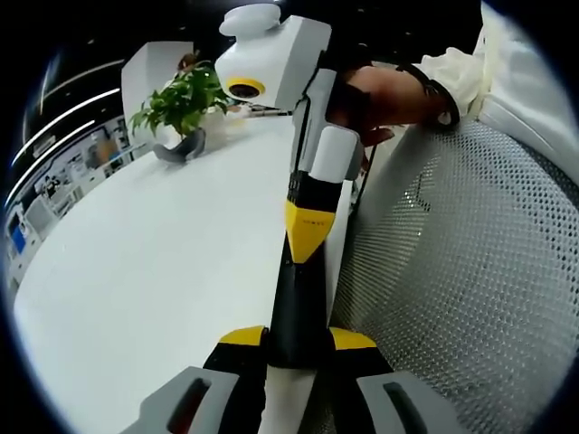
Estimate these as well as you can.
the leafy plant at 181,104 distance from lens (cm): 39.8
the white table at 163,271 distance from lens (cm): 16.8
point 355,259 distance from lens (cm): 17.5
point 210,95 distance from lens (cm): 43.5
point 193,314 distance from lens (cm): 13.4
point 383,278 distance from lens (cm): 13.4
